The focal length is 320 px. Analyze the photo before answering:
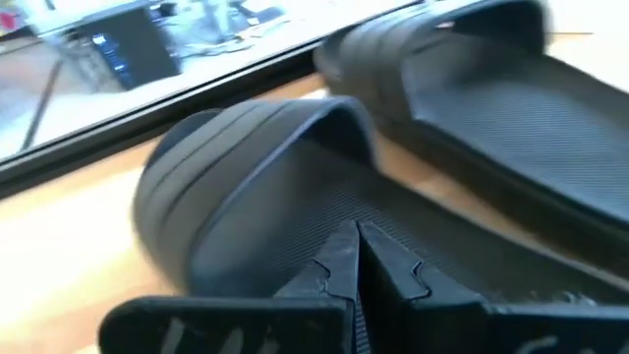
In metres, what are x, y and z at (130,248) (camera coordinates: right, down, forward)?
(-0.104, 0.038, 0.175)

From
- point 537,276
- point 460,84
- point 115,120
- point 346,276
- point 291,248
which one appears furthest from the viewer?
point 115,120

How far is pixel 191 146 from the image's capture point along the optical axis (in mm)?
135

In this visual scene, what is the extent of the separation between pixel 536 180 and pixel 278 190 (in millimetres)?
110

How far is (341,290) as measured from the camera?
0.061 meters

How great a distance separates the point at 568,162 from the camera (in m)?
0.135

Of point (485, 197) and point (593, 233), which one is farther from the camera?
point (485, 197)

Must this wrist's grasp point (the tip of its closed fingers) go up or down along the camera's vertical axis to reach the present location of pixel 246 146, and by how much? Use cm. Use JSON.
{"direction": "up", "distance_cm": 3.1}

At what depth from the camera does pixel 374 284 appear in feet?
0.247

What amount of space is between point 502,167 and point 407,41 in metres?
0.074

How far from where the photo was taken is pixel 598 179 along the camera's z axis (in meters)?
0.127

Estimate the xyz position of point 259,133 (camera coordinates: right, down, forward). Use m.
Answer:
(-0.021, -0.017, 0.116)

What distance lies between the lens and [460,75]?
183mm

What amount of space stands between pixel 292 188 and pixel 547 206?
0.106 metres

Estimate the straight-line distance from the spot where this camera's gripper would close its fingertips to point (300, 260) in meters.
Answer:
0.029

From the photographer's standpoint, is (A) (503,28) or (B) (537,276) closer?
(B) (537,276)

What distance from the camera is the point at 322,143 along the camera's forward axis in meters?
0.156

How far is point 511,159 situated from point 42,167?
0.300 meters

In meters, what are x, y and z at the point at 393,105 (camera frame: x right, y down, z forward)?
(0.040, -0.039, 0.167)

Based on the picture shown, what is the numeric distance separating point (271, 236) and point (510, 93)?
0.476ft

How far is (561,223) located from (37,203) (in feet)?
0.994

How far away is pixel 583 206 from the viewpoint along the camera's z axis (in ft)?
0.382

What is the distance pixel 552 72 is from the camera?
17.0 cm

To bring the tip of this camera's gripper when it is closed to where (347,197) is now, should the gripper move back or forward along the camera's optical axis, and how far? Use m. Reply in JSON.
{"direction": "forward", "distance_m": 0.033}

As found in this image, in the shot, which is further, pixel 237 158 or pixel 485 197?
pixel 485 197

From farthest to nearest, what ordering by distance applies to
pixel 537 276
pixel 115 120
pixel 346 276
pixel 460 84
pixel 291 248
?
pixel 115 120, pixel 460 84, pixel 291 248, pixel 537 276, pixel 346 276

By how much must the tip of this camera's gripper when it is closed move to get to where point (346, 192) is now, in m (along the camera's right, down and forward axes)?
(0.003, -0.014, 0.035)
